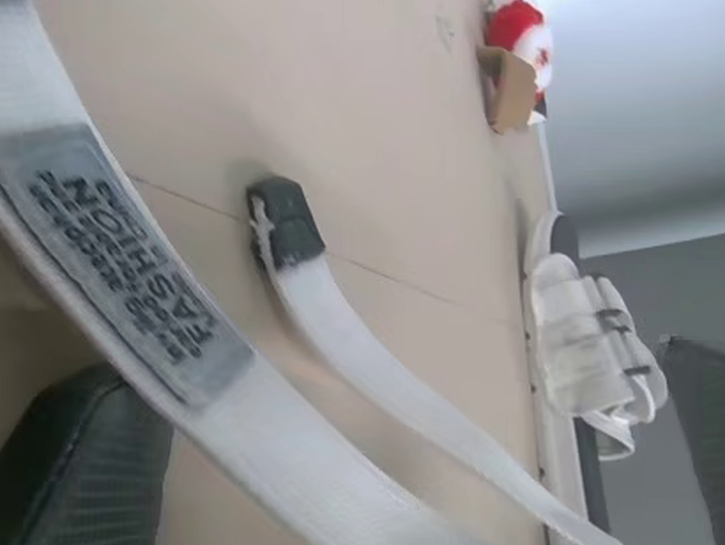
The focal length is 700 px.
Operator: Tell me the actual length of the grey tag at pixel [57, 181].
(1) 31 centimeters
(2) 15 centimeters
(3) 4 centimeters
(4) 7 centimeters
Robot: 3
